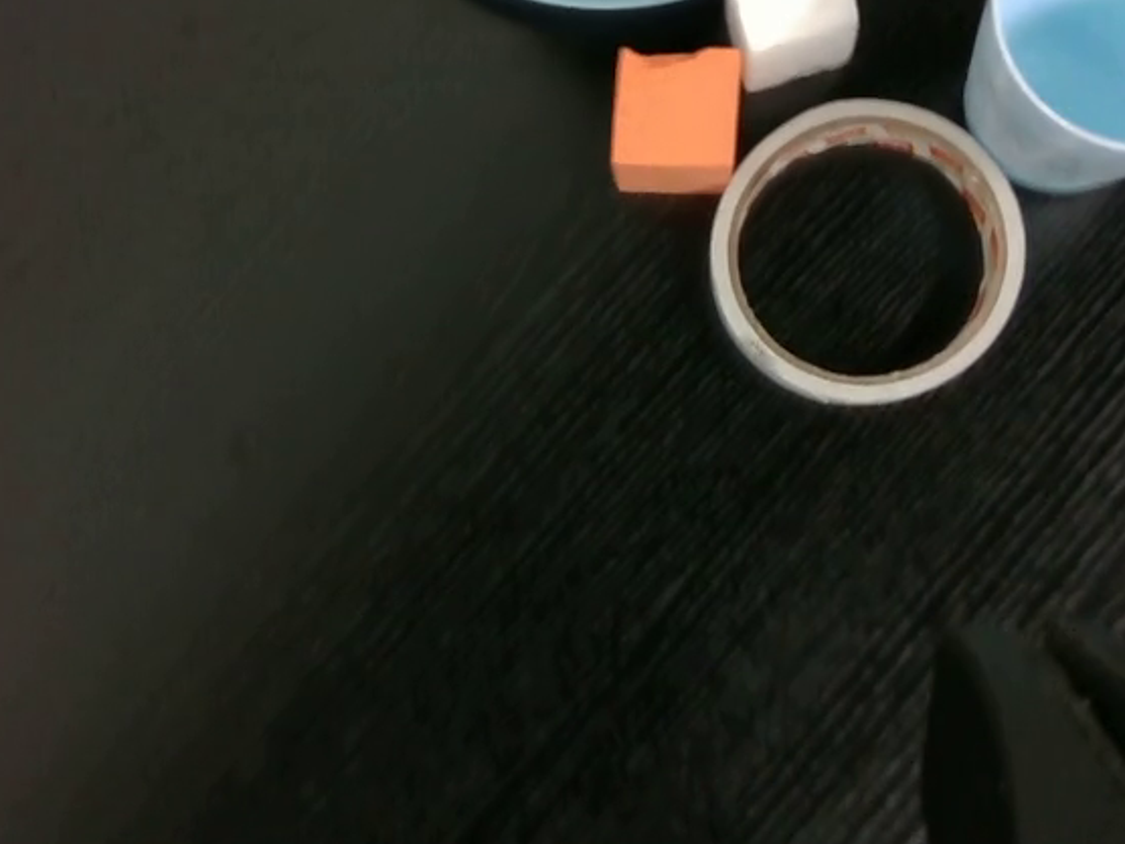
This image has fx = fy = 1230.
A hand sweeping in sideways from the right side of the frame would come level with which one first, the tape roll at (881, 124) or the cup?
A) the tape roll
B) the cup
B
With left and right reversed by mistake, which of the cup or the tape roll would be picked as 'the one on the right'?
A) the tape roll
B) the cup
A
